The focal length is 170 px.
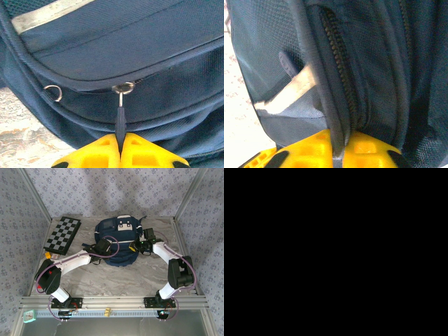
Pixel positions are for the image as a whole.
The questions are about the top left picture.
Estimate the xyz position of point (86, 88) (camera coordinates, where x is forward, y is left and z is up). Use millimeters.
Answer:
(94, 14, -2)

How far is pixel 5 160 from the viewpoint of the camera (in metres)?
0.187

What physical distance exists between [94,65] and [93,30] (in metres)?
0.020

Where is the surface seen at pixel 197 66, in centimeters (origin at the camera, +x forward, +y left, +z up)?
(10.6, -5.6, 1.1)

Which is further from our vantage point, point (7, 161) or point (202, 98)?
point (7, 161)

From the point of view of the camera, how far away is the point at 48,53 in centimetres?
9.7

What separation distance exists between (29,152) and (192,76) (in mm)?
186

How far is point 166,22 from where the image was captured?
93mm

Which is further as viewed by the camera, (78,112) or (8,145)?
(8,145)

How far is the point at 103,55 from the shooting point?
9.5cm

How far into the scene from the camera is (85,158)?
70mm

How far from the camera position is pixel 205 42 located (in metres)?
0.092

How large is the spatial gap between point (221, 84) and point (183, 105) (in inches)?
1.07

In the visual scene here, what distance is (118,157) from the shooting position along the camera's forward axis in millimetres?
67

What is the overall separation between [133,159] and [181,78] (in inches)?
2.49

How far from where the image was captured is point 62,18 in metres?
0.093

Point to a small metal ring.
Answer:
(54, 92)
